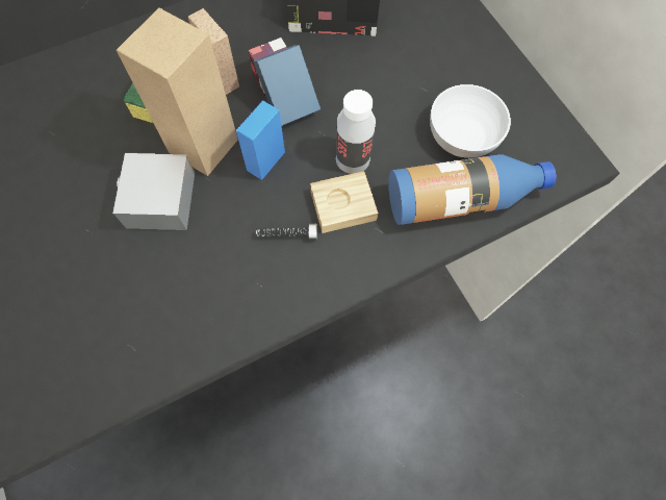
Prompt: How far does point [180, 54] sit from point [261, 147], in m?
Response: 0.14

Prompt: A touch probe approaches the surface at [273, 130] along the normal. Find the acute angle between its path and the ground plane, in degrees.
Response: 0

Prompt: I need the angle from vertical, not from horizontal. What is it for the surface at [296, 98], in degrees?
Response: 45

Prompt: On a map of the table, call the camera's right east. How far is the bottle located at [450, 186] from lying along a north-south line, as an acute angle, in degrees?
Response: 78

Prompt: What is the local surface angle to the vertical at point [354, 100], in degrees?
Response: 90

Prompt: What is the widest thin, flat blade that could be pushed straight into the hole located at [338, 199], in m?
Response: 0.03

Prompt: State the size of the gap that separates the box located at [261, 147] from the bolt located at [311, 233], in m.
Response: 0.07

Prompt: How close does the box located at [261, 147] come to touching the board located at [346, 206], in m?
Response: 0.06

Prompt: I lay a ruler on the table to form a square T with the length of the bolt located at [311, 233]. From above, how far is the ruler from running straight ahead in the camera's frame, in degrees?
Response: 1

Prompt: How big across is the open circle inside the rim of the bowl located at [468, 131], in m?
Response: 0.09

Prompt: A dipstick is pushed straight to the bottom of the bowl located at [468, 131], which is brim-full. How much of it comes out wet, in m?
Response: 0.04

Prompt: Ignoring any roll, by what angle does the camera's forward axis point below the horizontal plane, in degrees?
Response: 68

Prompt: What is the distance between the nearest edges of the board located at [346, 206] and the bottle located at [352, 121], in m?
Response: 0.01

